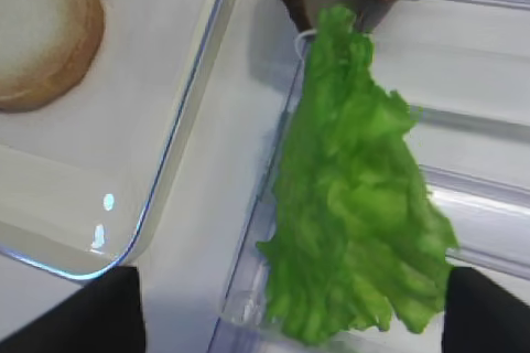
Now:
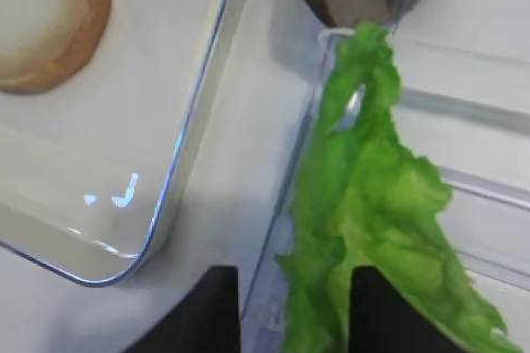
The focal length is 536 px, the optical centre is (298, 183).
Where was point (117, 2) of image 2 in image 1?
[109, 30]
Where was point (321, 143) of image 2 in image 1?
[304, 106]
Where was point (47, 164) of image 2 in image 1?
[36, 175]
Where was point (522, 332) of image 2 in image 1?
hidden
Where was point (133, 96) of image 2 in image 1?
[123, 110]
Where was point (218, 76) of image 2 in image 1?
[202, 90]
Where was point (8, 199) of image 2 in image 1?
out of view
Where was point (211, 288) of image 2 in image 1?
on the gripper
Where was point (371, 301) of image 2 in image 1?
on the gripper
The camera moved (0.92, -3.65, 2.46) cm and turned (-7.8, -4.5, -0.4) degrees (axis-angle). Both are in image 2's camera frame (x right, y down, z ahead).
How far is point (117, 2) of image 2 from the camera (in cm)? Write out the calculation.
Match in image 1: (109, 30)
Lens distortion: small
Without the rotation = (109, 30) rotated by (7.8, 4.5, 0.4) degrees = (148, -49)
Parallax in y = -49 − 2 = -51 px
Pixels from centre = -49 − 183 = -232 px
Depth = (focal length × move down − pixels from centre × move ahead) ÷ parallax = (536 × (-3.65) − (-232) × 2.46) ÷ (-51) = (-1956.4 − (-570.72)) ÷ (-51) = -1385.68 ÷ (-51) = 27.2 cm
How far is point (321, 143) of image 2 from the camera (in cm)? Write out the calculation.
Match in image 1: (304, 106)
Lens distortion: small
Without the rotation = (304, 106) rotated by (7.8, 4.5, 0.4) degrees = (348, 29)
Parallax in y = 29 − 143 = -114 px
Pixels from centre = 29 − 183 = -154 px
Depth = (focal length × move down − pixels from centre × move ahead) ÷ parallax = (536 × (-3.65) − (-154) × 2.46) ÷ (-114) = (-1956.4 − (-378.84)) ÷ (-114) = -1577.56 ÷ (-114) = 13.8 cm
